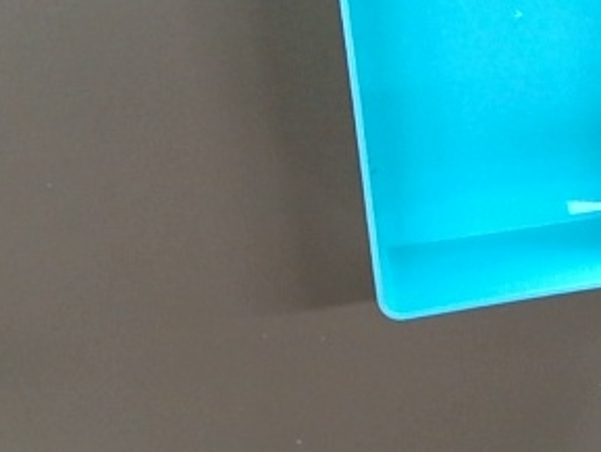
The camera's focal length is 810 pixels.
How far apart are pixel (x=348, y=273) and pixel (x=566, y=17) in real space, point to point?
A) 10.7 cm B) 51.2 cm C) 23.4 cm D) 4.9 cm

C)

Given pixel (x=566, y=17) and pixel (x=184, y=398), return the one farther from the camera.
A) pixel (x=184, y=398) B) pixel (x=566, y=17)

A)

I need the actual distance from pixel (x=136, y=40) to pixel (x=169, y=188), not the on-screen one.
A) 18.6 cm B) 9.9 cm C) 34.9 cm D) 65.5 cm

B)

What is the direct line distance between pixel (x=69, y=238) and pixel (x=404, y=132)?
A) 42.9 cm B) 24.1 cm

B)

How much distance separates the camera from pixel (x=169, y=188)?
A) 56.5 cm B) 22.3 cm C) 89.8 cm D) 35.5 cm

A)

